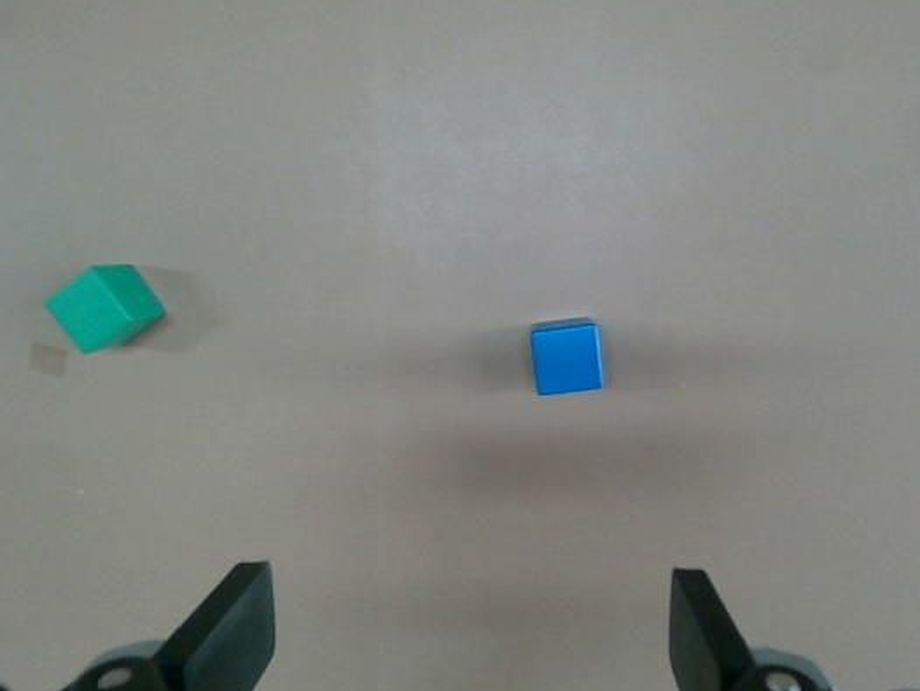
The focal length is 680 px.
Give me the width of the block at column 107, row 305, please. Roughly is fine. 7 cm
The block at column 107, row 305 — depth? Roughly is fine. 50 cm
